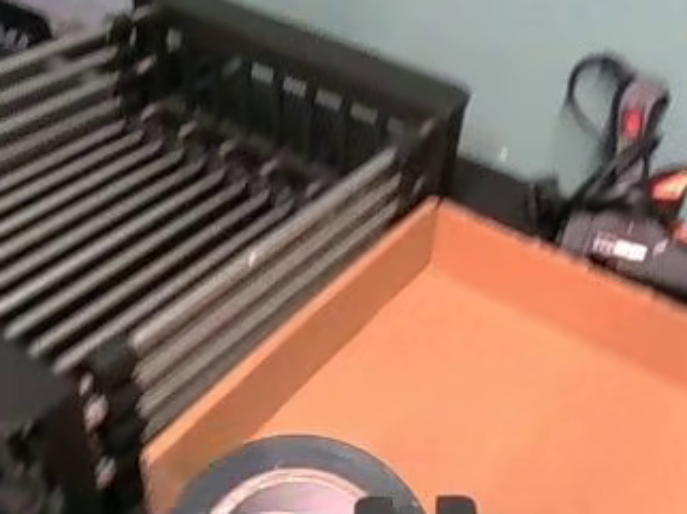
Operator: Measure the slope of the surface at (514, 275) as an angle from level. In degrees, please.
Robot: 88°
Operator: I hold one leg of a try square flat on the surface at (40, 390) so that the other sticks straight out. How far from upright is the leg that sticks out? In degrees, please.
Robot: 3°
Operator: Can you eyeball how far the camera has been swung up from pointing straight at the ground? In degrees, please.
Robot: 52°
